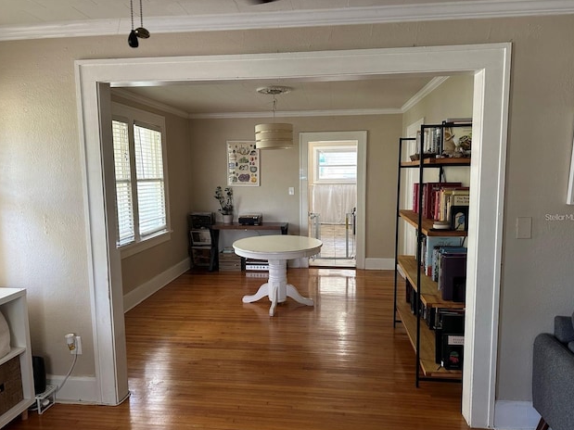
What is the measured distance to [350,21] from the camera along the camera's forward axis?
2.01 metres

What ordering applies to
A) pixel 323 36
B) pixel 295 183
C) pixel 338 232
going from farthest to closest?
pixel 338 232 → pixel 295 183 → pixel 323 36

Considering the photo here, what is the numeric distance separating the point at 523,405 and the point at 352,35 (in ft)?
7.31

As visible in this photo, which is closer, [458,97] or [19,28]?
[19,28]

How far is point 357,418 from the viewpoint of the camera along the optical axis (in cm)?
227

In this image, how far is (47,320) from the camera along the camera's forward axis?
2423 mm

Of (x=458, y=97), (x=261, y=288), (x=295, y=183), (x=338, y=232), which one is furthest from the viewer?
(x=338, y=232)

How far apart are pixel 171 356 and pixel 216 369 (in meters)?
0.45

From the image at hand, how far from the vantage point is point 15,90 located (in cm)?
226

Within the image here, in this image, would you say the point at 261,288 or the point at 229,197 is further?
the point at 229,197

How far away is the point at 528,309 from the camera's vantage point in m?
2.10

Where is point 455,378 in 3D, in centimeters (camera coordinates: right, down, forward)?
(109, 105, 248)

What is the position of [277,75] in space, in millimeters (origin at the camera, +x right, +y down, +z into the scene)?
(-50, -753, 2081)

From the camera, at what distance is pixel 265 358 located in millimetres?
3001

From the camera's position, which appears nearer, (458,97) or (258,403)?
(258,403)

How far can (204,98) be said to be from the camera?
453 centimetres

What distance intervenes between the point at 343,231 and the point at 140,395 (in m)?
6.19

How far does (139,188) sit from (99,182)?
2.20m

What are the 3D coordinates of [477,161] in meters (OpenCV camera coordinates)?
(1.01, -0.28, 2.06)

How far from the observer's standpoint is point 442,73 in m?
2.03

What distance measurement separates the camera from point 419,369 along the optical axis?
2737 mm

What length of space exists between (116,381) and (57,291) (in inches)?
26.5

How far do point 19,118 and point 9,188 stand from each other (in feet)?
1.41
